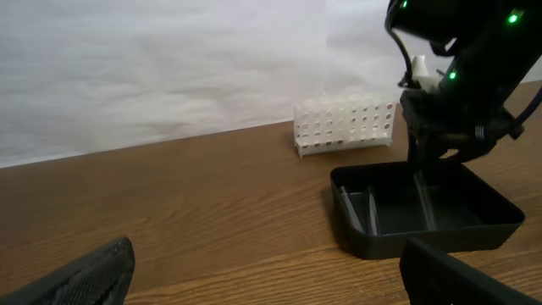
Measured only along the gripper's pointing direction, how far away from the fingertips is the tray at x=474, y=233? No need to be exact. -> 0.16 m.
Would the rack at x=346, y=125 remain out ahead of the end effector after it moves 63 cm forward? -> Nope.
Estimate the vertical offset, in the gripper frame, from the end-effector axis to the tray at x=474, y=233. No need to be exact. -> Down by 0.13 m.
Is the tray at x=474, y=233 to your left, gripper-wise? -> Nope.
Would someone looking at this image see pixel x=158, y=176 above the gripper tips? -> Yep.
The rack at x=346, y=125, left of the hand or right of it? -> Right.
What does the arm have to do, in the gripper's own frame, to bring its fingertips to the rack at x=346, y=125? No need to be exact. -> Right by 0.13 m, then down by 0.10 m, then forward by 0.40 m.
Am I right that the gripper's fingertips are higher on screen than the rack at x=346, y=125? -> Nope.
